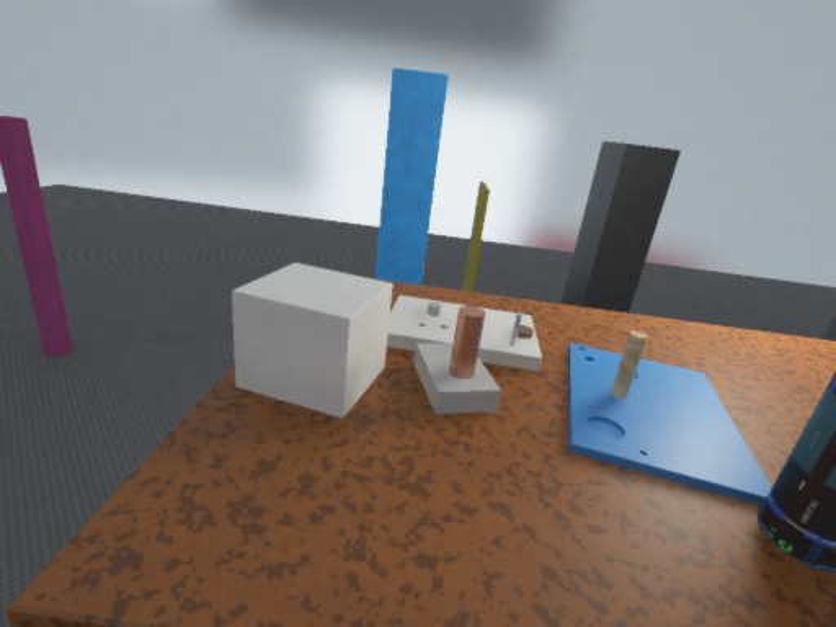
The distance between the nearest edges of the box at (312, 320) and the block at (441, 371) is 34 mm.
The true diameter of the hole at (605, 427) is 33 mm.
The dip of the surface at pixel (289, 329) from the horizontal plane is 90 deg.
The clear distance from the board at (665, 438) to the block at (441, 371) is 66 mm.
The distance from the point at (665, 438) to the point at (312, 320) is 326 mm.
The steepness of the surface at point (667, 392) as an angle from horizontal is 0 deg.
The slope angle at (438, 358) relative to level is 0 deg.
